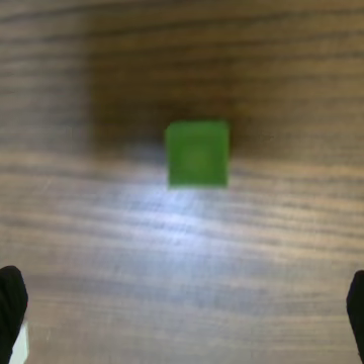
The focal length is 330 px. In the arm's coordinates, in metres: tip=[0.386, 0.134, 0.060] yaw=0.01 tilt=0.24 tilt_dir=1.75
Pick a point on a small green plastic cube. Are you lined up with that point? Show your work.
Small green plastic cube: pixel (198, 153)
Where the gripper would land: (193, 204)
Error right in the picture ≈ 0.002 m
Error up in the picture ≈ 0.032 m
Picture right, in the arm's axes = (cos(yaw), sin(yaw)) = (cos(0.01), sin(0.01)) = (1.000, 0.010)
Picture up, in the arm's axes = (-sin(yaw), cos(yaw)) = (-0.010, 1.000)
Move = error right × picture right + error up × picture up = 0.002 × (1.000, 0.010) + 0.032 × (-0.010, 1.000) = (0.002, 0.032) m
Goal = tip + move = (0.386, 0.134) + (0.002, 0.032) = (0.388, 0.166) m
Distance to move = √(0.002² + 0.032²) = 0.032 m
Lined up (within 0.02 m)? 0.032 ≥ 0.02, so no
